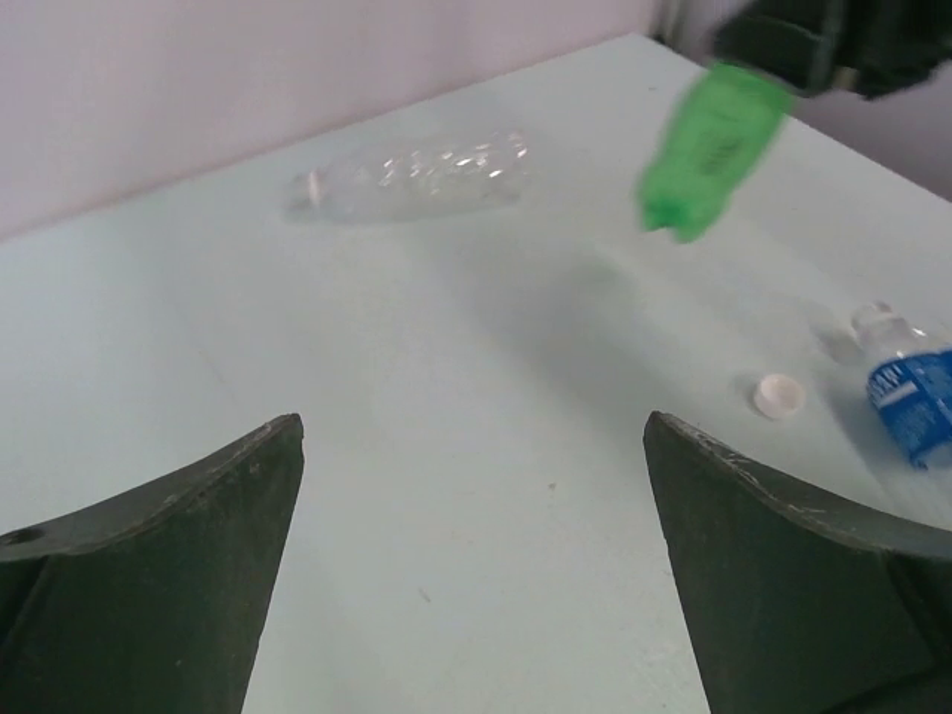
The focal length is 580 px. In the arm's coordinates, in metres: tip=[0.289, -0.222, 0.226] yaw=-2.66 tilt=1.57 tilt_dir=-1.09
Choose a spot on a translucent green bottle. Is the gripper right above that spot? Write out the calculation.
Translucent green bottle: at (732, 112)
Where the gripper would land: (460, 646)
Offset right in the picture ≈ 0.145 m
Offset up in the picture ≈ 0.230 m
Picture right, in the arm's axes = (cos(yaw), sin(yaw)) = (cos(-2.66), sin(-2.66)) = (-0.886, -0.463)
Picture up, in the arm's axes = (-sin(yaw), cos(yaw)) = (0.463, -0.886)
Move = offset right * picture right + offset up * picture up = 0.145 * (-0.886, -0.463) + 0.230 * (0.463, -0.886) = (-0.022, -0.271) m
Goal = tip + move = (0.289, -0.222) + (-0.022, -0.271) = (0.267, -0.493) m
Distance to move = sqrt((-0.022)^2 + (-0.271)^2) = 0.272 m
Lined up (within 0.02 m)? 0.272 >= 0.02, so no
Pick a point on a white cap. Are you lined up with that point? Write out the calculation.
White cap: at (778, 394)
Where the gripper would land: (460, 646)
Offset right in the picture ≈ 0.228 m
Offset up in the picture ≈ 0.165 m
Picture right, in the arm's axes = (cos(yaw), sin(yaw)) = (cos(-2.66), sin(-2.66)) = (-0.886, -0.463)
Picture up, in the arm's axes = (-sin(yaw), cos(yaw)) = (0.463, -0.886)
Move = offset right * picture right + offset up * picture up = 0.228 * (-0.886, -0.463) + 0.165 * (0.463, -0.886) = (-0.126, -0.252) m
Goal = tip + move = (0.289, -0.222) + (-0.126, -0.252) = (0.163, -0.474) m
Distance to move = sqrt((-0.126)^2 + (-0.252)^2) = 0.282 m
Lined up (within 0.02 m)? 0.282 >= 0.02, so no
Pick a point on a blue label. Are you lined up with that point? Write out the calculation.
Blue label: at (911, 390)
Where the gripper would land: (460, 646)
Offset right in the picture ≈ 0.288 m
Offset up in the picture ≈ 0.138 m
Picture right, in the arm's axes = (cos(yaw), sin(yaw)) = (cos(-2.66), sin(-2.66)) = (-0.886, -0.463)
Picture up, in the arm's axes = (-sin(yaw), cos(yaw)) = (0.463, -0.886)
Move = offset right * picture right + offset up * picture up = 0.288 * (-0.886, -0.463) + 0.138 * (0.463, -0.886) = (-0.191, -0.256) m
Goal = tip + move = (0.289, -0.222) + (-0.191, -0.256) = (0.098, -0.478) m
Distance to move = sqrt((-0.191)^2 + (-0.256)^2) = 0.319 m
Lined up (within 0.02 m)? 0.319 >= 0.02, so no
